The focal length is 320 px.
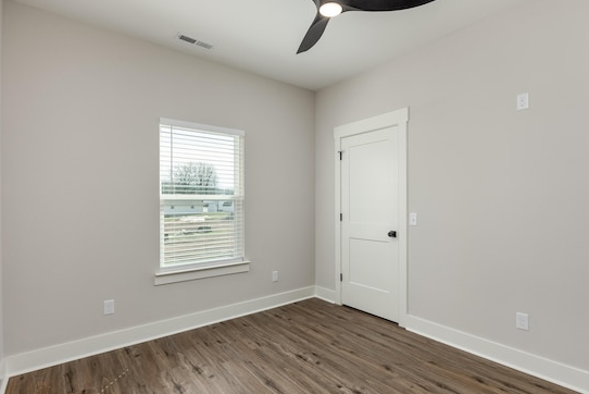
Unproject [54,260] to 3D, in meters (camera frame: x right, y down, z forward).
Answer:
(-1.92, 0.51, 2.67)

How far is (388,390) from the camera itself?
2.18 meters

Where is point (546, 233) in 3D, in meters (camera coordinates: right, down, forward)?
(1.86, 0.27, 2.30)

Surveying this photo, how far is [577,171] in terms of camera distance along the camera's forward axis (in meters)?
2.16

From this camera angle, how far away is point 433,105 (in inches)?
120

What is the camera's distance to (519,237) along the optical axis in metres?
2.44

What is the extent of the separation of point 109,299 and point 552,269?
141 inches

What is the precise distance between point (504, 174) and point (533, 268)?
2.45ft

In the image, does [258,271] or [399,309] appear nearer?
[399,309]

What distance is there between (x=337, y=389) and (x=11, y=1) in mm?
3728

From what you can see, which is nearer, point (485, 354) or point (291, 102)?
point (485, 354)

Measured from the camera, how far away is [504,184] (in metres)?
2.53

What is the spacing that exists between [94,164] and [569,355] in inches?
156

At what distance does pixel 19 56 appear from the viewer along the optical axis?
2567 mm

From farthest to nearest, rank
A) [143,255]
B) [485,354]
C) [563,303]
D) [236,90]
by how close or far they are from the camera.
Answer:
[236,90], [143,255], [485,354], [563,303]

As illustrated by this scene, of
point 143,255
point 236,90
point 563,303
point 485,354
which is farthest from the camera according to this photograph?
point 236,90

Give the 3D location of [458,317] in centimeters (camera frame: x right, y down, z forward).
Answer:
(147, 108, 282)

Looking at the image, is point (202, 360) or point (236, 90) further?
point (236, 90)

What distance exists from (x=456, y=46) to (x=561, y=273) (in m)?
2.05

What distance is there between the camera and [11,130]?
2.53 meters

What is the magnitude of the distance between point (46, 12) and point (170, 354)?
2.95 m

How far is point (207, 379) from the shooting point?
2.37 meters

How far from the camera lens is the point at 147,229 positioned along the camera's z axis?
3.11 m
